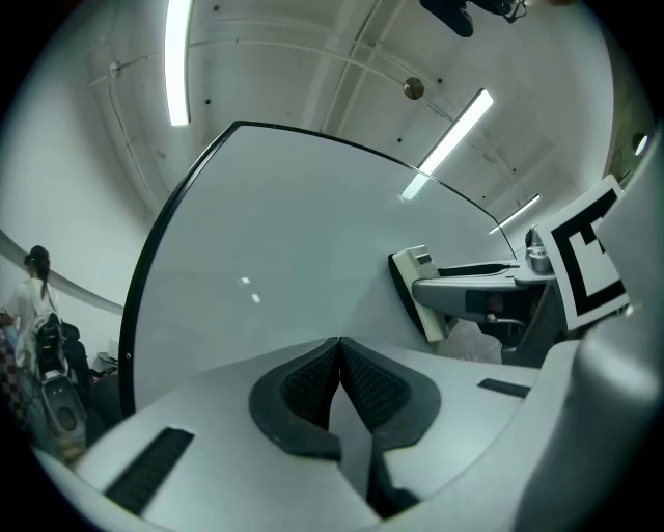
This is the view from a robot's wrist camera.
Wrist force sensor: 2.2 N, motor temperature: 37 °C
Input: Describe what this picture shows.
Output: A fisheye view over a gripper with black fingers shows a large white board with a dark frame, a device with a black-and-white square marker on the right, a person on the left and tube lights on the ceiling.
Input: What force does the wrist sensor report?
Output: 2.2 N
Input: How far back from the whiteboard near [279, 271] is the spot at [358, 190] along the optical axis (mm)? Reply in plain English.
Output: Roughly 104 mm farther from the camera.
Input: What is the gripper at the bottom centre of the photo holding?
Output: Nothing
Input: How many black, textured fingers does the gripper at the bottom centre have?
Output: It has two black fingers.
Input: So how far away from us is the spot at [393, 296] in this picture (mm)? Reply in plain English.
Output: Around 196 mm.
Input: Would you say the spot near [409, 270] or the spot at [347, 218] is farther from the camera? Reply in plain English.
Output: The spot at [347, 218] is more distant.
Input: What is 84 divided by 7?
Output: 84 divided by 7 is 12.
